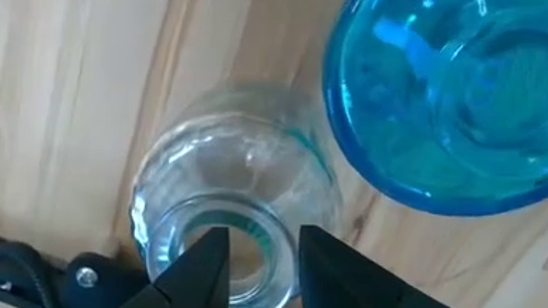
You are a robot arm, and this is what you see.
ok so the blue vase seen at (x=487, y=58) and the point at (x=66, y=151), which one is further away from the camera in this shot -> It's the point at (x=66, y=151).
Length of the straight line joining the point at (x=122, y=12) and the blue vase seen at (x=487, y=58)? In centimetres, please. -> Estimated: 14 cm.
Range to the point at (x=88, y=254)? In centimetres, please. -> I'd estimate 19 cm.
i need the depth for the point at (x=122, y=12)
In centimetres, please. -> That's 18 cm.
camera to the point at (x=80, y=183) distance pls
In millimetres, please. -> Looks like 205 mm.
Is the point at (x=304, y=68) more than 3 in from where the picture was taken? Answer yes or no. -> yes
